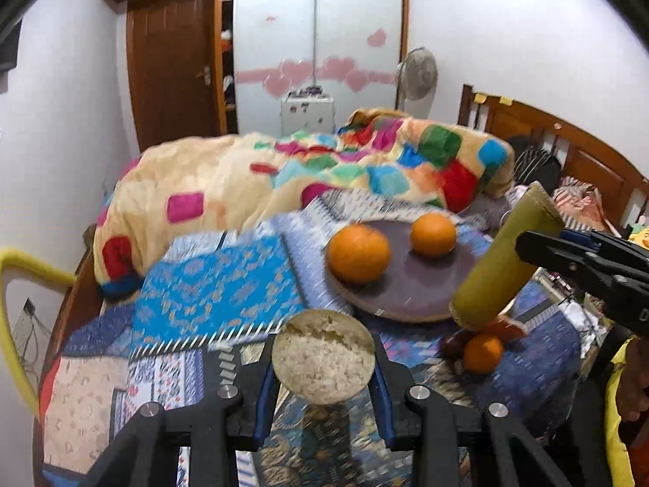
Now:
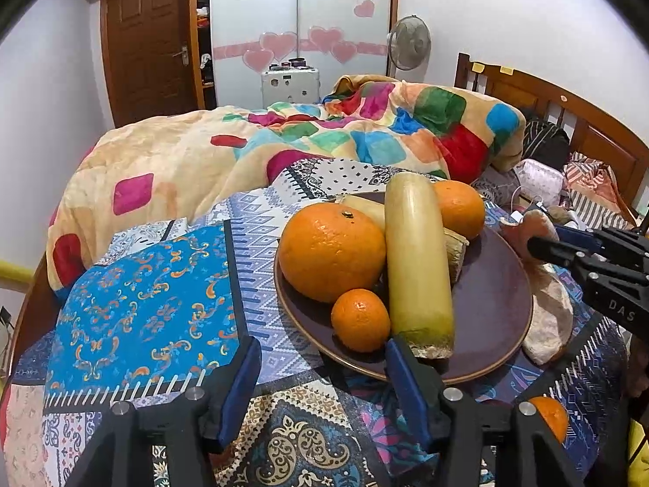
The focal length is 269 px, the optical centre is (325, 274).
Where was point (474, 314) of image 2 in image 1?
[442, 293]
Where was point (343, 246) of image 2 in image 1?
[366, 249]
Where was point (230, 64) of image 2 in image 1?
[252, 88]
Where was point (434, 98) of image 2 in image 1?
[435, 135]
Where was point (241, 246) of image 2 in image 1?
[295, 251]
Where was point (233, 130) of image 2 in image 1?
[266, 158]
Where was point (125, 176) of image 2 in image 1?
[176, 191]
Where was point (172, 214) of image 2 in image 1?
[223, 226]
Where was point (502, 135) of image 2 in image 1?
[492, 167]
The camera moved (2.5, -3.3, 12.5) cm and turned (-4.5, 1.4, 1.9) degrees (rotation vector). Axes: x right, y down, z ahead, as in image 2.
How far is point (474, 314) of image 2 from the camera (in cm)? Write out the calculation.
Same point in image 1: (442, 293)
Lens distortion: too large to triangulate
Estimated depth ≈ 16.4 cm
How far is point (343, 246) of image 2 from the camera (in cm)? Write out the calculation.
Same point in image 1: (366, 249)
Lens distortion: small
With the camera's turn undone = (366, 249) rotated by (4.5, -1.4, -1.9) degrees = (358, 226)
Disparity in y = 226 − 246 = -20 px
Pixels from centre = 226 − 274 = -48 px
Depth = (focal length × move down − pixels from centre × move ahead) / disparity = (269 × (-3.3) − (-48) × 12.5) / (-20) = (-887.7 − (-600)) / (-20) = -287.7 / (-20) = 14.4 cm
